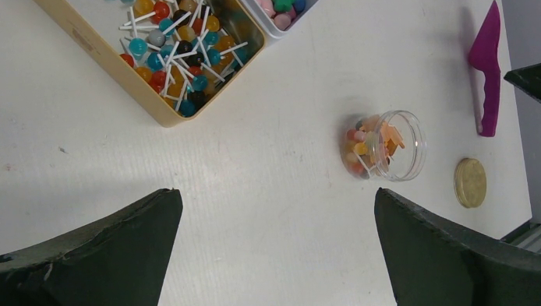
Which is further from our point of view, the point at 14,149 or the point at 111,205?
the point at 111,205

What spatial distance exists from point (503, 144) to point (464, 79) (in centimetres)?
16.8

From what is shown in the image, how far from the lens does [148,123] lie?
0.962 feet

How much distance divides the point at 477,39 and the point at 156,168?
0.559 m

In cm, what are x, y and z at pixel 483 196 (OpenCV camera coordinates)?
(37.1, 7.6, 57.4)

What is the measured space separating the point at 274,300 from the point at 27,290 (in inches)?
12.45

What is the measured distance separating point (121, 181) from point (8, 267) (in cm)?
22.6

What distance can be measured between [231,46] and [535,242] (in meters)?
0.746

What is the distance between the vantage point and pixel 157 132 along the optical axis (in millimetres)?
297

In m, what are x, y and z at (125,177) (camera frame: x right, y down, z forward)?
(-0.119, 0.020, 0.281)

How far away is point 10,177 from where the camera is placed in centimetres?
24.1

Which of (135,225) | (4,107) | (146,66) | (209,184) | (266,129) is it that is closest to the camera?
(135,225)

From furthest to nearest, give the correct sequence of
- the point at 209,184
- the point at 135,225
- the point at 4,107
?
the point at 209,184 > the point at 4,107 > the point at 135,225

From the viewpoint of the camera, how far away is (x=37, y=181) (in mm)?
249

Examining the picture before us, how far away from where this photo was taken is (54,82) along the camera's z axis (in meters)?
0.259

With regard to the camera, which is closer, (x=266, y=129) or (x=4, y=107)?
(x=4, y=107)

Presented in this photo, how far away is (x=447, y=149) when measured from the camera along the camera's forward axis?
529 mm

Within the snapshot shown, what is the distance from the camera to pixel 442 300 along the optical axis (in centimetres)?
8.6

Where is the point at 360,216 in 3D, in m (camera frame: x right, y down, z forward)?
(0.113, 0.080, 0.420)

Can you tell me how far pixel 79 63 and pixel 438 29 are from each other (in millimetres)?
518

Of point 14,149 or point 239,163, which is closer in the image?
point 14,149

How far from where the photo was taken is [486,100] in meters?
0.577

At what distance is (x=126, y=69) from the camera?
0.251 metres
